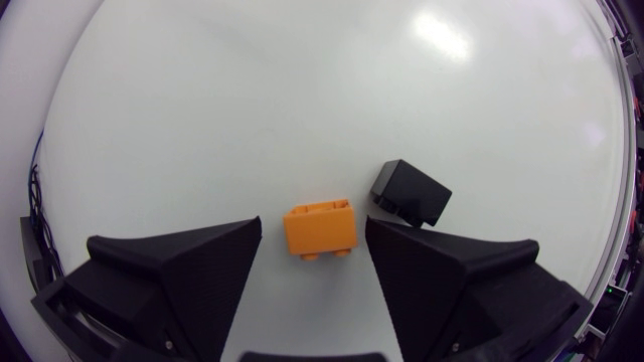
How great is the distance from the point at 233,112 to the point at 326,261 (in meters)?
0.110

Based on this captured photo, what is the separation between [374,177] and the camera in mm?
127

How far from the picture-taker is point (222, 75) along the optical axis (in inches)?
5.49

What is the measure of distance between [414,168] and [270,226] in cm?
8.8

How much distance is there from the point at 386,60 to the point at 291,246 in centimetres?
12.1

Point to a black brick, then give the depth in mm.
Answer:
(412,193), 94 mm

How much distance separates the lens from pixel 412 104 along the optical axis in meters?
0.126

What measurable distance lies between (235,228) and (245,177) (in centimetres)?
5.9

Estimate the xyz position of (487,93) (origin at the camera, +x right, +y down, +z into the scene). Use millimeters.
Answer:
(123, -50, 120)

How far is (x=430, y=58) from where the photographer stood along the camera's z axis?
0.412ft

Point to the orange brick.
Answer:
(321,230)

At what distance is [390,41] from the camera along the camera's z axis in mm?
129

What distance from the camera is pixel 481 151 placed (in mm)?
120

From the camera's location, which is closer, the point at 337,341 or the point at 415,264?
the point at 415,264

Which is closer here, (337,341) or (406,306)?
(406,306)

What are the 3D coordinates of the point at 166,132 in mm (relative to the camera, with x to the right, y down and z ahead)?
(-108, -23, 143)

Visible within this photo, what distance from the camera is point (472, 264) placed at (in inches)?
1.52

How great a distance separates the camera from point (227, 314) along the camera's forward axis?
6.8 cm

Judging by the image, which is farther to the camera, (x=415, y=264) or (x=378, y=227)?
(x=378, y=227)
